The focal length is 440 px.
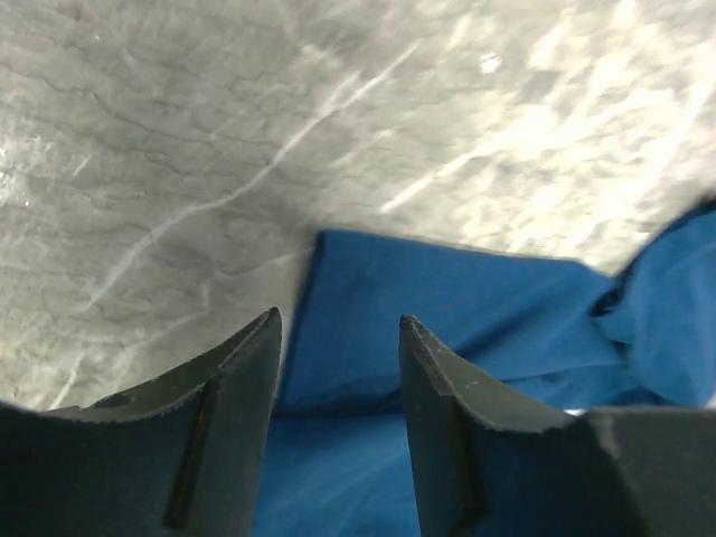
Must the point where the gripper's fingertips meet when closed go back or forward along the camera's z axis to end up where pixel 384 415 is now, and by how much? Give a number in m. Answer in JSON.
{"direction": "forward", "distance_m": 0.050}

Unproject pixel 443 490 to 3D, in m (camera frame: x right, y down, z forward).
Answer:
(0.015, 0.037, 0.074)

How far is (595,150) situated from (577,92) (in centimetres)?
3.6

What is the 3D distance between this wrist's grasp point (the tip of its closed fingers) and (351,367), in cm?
5.0

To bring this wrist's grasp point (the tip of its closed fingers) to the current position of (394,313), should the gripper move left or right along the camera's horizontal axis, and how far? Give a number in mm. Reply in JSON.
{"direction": "right", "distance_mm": 22}

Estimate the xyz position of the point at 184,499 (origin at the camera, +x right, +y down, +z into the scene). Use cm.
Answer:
(-2.7, 3.6, 6.9)

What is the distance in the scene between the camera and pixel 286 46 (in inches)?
4.88

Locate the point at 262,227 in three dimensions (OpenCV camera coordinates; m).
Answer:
(-0.031, -0.015, 0.146)

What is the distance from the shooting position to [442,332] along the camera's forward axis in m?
0.207

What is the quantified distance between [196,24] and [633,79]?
7.63 inches

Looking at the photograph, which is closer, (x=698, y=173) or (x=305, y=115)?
(x=305, y=115)

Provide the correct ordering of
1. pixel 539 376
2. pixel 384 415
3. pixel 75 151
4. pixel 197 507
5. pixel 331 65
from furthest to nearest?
1. pixel 539 376
2. pixel 384 415
3. pixel 331 65
4. pixel 75 151
5. pixel 197 507

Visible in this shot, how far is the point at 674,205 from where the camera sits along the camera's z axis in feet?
0.892

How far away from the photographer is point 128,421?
0.178 ft

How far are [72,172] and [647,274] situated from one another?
1.019ft

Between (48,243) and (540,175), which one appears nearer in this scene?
(48,243)

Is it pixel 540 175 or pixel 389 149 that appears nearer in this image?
pixel 389 149

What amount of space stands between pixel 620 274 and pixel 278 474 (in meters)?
0.237

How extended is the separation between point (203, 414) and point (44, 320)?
0.082m

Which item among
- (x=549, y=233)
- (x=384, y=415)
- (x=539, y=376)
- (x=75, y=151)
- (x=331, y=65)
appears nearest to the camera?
(x=75, y=151)

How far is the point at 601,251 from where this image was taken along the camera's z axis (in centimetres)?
25.5

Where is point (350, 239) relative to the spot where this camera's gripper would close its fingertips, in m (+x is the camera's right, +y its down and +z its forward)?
(0.004, -0.029, 0.015)

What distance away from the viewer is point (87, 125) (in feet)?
0.361

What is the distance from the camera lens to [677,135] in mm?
239

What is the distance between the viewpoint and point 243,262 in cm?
14.8

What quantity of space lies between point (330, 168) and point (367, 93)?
0.027 m

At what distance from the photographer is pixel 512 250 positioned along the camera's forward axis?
21.4 cm
